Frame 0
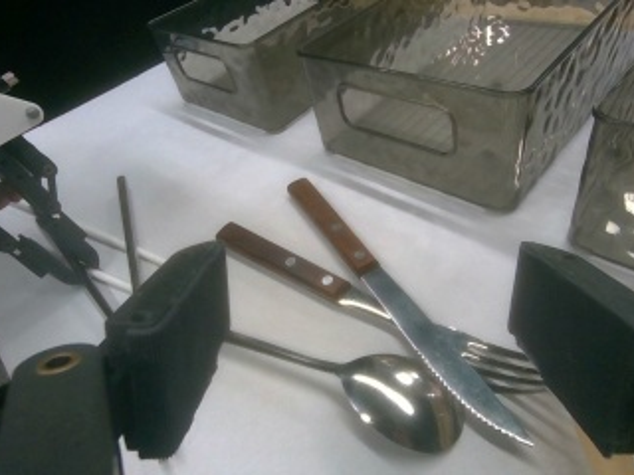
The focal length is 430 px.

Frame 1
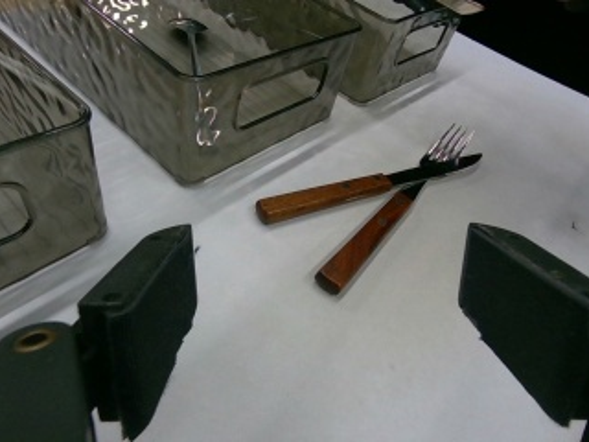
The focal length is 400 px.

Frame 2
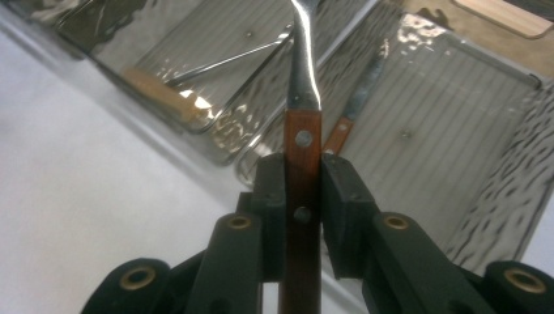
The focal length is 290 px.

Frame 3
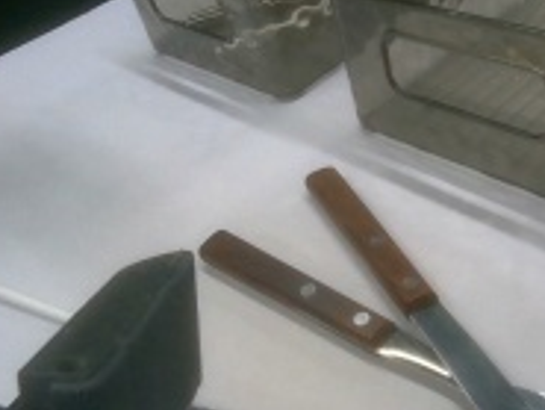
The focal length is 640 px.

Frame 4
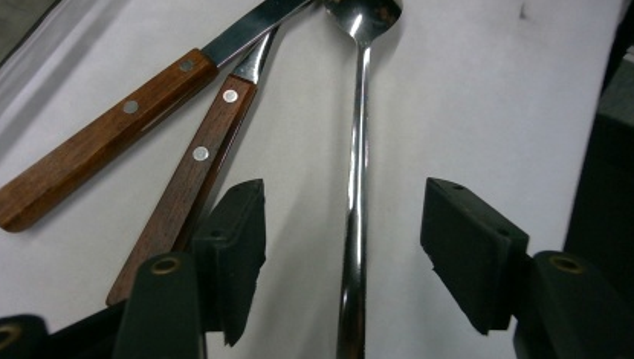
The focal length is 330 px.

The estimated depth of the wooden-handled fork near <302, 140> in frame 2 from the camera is 8.5 cm.
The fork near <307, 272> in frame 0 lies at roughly 23.4 cm from the camera.
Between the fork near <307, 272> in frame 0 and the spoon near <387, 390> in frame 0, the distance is 7.9 cm.
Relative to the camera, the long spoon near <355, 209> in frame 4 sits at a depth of 13.4 cm.
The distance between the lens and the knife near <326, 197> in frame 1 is 25.6 cm.
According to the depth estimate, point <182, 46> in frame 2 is 29.6 cm from the camera.
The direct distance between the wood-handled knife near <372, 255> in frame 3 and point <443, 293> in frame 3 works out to 3.1 cm.
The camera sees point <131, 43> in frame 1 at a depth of 21.0 cm.
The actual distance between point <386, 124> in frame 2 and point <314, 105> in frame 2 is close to 19.5 cm.
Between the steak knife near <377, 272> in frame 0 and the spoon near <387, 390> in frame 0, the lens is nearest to the spoon.
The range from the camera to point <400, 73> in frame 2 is 27.6 cm.
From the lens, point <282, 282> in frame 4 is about 12.6 cm away.
